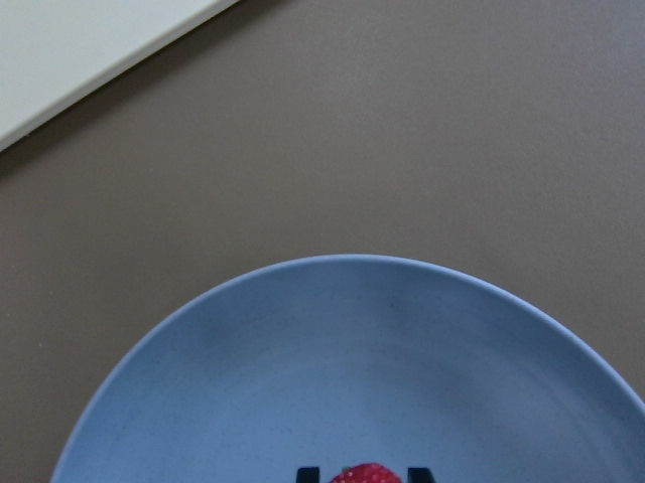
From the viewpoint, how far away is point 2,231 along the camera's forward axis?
0.230 meters

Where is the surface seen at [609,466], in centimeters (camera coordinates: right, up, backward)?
(9.7, -7.7, -15.7)

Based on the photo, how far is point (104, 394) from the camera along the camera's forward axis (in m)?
0.170

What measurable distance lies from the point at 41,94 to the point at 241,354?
168mm

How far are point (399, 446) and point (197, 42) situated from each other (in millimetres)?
211

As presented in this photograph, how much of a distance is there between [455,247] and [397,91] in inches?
3.05

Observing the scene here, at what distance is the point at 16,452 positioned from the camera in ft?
0.668

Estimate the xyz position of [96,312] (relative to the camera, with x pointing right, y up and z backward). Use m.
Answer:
(-0.104, -0.033, -0.213)

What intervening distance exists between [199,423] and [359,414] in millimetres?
64

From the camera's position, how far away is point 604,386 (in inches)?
6.19

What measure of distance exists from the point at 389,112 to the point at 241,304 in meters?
0.109

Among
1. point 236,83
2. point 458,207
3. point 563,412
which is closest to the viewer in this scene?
point 563,412

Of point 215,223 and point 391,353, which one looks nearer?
point 391,353

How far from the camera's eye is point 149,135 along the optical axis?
23.0cm

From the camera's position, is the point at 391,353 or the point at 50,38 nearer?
the point at 391,353

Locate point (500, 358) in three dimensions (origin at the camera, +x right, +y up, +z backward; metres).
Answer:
(0.065, -0.044, -0.172)

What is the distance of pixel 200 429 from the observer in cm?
18.5

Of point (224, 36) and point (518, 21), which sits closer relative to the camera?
point (518, 21)

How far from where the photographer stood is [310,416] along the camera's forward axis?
18.4 cm

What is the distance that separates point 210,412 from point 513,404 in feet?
0.381

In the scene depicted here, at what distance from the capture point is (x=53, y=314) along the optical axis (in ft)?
0.708

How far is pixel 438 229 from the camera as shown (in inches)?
7.75

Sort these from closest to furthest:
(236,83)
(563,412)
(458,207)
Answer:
(563,412), (458,207), (236,83)
